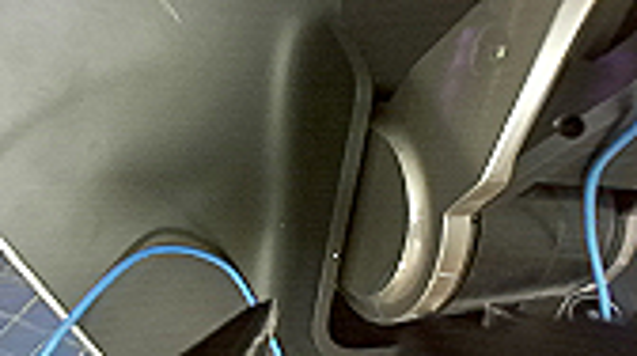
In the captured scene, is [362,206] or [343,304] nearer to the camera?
[362,206]

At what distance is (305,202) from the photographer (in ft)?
0.667

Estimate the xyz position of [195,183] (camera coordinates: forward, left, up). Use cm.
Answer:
(19.2, 6.7, 0.2)

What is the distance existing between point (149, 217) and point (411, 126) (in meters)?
0.146

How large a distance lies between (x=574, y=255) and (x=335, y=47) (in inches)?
6.87

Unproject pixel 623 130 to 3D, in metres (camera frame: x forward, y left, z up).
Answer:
(0.125, -0.115, 0.021)

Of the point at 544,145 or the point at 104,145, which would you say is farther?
the point at 104,145

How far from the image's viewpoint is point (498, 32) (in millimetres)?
130

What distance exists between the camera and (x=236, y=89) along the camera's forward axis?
19.2 centimetres

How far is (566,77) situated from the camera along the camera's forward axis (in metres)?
0.124

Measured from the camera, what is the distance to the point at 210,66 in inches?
7.29

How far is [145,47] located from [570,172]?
20.8 centimetres

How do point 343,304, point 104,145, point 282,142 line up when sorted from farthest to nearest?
1. point 343,304
2. point 282,142
3. point 104,145

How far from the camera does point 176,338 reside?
0.661 ft

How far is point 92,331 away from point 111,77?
0.133m

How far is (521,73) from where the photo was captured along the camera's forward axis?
12.2 centimetres

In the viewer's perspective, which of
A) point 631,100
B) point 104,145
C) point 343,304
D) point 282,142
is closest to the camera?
point 631,100

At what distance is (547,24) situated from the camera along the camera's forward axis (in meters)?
0.116

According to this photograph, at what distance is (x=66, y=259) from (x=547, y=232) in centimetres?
24.6

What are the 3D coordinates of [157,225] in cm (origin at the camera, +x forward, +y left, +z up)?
(18.7, 8.6, -2.1)

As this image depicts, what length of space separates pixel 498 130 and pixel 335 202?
0.089 m

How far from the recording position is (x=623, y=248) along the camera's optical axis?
20.4cm

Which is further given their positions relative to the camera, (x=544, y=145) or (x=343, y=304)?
(x=343, y=304)
